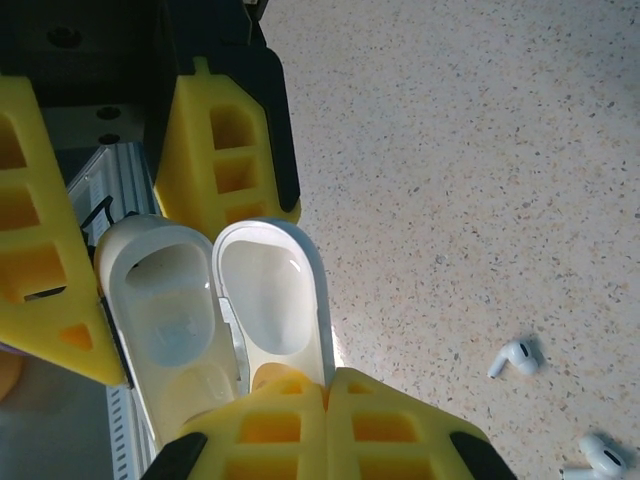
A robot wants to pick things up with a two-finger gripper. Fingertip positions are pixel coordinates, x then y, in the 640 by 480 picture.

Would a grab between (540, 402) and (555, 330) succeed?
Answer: No

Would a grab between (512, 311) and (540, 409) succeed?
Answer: Yes

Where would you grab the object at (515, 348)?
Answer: [[485, 389], [541, 338]]

